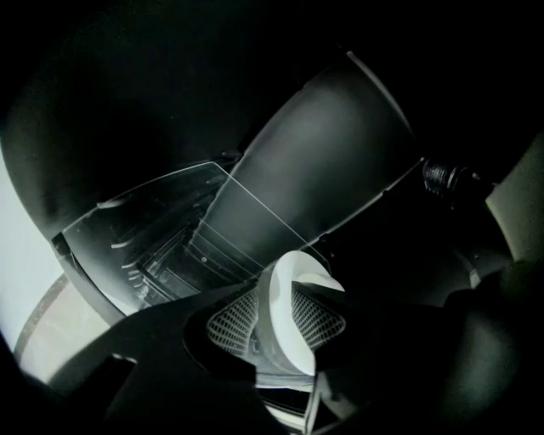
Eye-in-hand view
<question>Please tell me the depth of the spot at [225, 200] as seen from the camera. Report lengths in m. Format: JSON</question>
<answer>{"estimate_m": 0.310}</answer>
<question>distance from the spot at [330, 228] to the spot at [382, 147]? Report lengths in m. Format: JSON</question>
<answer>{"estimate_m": 0.217}</answer>
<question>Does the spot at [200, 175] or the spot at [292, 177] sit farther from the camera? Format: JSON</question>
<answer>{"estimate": "spot at [292, 177]"}</answer>
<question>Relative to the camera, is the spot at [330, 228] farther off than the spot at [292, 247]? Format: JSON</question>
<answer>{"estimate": false}</answer>
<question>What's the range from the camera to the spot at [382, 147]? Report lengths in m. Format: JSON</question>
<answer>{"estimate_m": 0.191}</answer>
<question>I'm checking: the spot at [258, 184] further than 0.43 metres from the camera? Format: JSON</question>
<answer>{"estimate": false}</answer>
